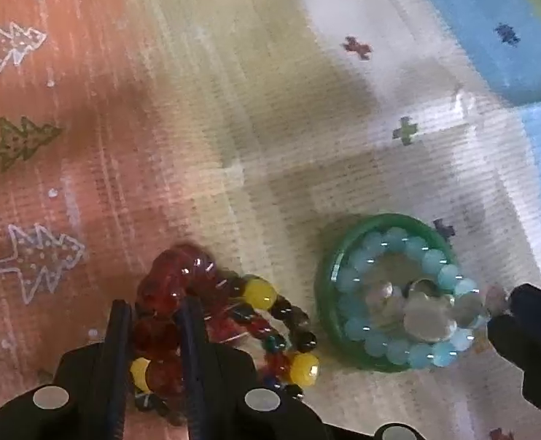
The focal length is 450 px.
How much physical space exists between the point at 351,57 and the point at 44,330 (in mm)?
209

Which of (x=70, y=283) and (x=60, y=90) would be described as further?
(x=60, y=90)

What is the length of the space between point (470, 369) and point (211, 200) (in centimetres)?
15.3

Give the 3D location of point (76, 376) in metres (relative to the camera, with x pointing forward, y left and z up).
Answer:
(0.080, 0.037, -0.032)

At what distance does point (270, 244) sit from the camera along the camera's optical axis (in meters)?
0.201

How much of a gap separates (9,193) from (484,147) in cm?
25.2

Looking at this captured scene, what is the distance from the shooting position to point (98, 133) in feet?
0.660

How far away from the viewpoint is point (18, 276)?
17.3cm

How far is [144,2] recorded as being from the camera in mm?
233

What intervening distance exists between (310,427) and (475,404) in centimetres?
16.5

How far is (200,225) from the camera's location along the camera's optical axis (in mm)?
198

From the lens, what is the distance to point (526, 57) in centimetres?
27.4

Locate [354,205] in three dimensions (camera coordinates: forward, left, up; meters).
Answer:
(0.213, -0.041, 0.007)

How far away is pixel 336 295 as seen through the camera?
0.197 metres

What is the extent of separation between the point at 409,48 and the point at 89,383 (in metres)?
0.249

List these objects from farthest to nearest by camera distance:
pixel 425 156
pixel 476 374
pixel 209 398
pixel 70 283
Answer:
pixel 425 156
pixel 476 374
pixel 70 283
pixel 209 398

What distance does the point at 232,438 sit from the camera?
0.236ft

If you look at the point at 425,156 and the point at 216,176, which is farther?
the point at 425,156

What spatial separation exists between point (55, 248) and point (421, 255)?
0.168 metres

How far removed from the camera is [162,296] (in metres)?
0.129

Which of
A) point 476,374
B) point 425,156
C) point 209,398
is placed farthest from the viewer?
point 425,156

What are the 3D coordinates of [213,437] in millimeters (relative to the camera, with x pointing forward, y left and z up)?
(71, 8, -38)

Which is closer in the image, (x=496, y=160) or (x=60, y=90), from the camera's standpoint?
(x=60, y=90)
